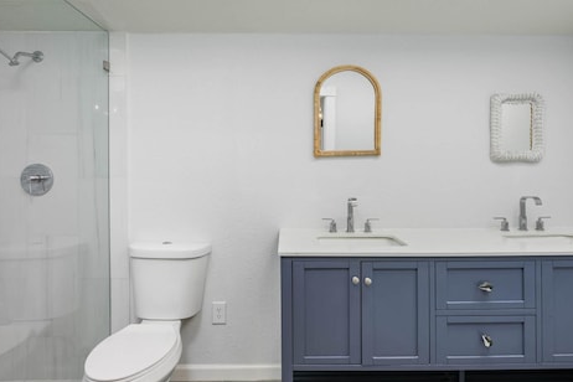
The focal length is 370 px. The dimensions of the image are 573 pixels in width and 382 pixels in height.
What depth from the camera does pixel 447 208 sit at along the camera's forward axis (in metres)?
2.06

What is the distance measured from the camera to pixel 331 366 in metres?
1.57

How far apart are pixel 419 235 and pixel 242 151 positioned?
1045mm

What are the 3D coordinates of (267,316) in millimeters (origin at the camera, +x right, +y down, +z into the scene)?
(-105, 694, 2095)

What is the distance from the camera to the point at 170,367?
151 centimetres

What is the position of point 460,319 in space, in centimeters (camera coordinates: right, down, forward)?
(73, 53, 156)

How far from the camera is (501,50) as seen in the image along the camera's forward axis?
199 centimetres

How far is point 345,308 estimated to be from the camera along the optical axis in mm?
1562

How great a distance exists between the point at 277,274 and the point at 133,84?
52.2 inches

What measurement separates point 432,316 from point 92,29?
213cm

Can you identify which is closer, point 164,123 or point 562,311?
point 562,311

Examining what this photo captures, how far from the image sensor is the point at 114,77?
6.54 feet

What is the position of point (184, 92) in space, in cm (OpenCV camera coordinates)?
(-57, -55, 201)

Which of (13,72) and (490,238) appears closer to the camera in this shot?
(13,72)

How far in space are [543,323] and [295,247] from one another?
1.08 metres

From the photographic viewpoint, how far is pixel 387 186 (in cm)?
205

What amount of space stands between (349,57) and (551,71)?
3.76 ft

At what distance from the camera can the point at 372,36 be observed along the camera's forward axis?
1.98 metres

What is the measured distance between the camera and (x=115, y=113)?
2.01 m

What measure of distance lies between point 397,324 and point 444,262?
32cm
